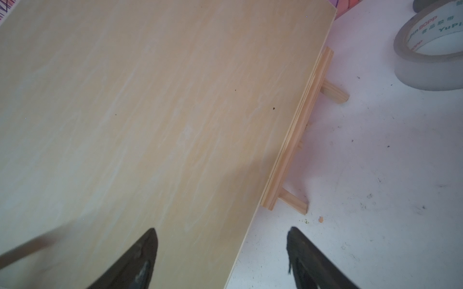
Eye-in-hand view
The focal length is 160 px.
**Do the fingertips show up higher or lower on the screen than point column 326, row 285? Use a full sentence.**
In the camera image, the fingertips appear higher than point column 326, row 285.

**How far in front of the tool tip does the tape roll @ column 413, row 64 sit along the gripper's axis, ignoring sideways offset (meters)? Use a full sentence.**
The along-axis distance from the fingertips to the tape roll @ column 413, row 64 works out to 0.156 meters.

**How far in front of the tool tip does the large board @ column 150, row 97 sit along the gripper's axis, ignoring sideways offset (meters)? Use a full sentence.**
The along-axis distance from the fingertips to the large board @ column 150, row 97 works out to 0.106 meters.

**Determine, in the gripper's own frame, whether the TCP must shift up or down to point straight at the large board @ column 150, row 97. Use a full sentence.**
For pointing at the large board @ column 150, row 97, the required vertical shift in the gripper's frame is up.

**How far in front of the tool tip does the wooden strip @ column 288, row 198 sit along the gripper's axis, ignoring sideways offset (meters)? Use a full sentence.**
The along-axis distance from the fingertips to the wooden strip @ column 288, row 198 works out to 0.120 meters.

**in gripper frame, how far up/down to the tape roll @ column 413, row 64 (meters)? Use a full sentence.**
The up/down move of the end effector in its own frame that lines it up with the tape roll @ column 413, row 64 is 0.081 meters up.

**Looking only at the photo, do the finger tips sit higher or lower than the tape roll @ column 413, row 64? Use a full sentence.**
The finger tips are lower in the photo.

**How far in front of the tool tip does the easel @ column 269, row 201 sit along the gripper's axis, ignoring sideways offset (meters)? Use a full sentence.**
The along-axis distance from the fingertips to the easel @ column 269, row 201 works out to 0.084 meters.

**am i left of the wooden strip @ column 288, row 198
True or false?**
True.

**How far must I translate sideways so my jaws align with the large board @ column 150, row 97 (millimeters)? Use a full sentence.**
In the left-right direction, the large board @ column 150, row 97 is displaced from the claw by 77 millimeters to the left.

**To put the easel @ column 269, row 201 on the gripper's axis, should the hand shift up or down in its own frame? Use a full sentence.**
For pointing at the easel @ column 269, row 201, the required vertical shift in the gripper's frame is down.

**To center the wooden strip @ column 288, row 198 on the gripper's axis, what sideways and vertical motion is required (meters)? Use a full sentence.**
The sideways and vertical offset from the gripper's axis to the wooden strip @ column 288, row 198 is 0.095 meters to the right and 0.086 meters down.

